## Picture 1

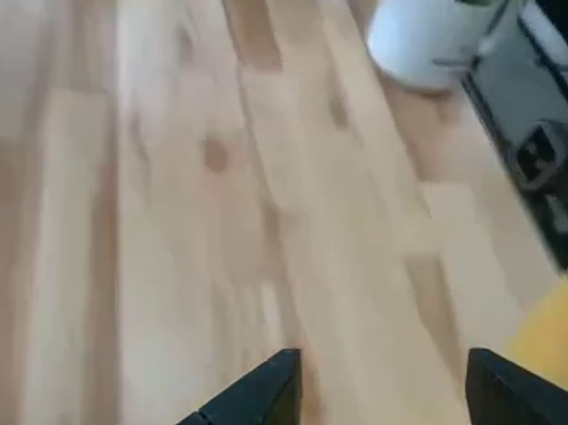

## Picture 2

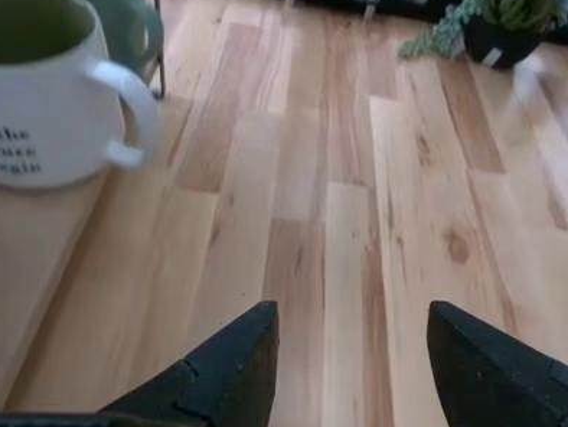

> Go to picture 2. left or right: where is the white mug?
Left.
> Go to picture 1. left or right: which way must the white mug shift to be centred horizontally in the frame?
Left.
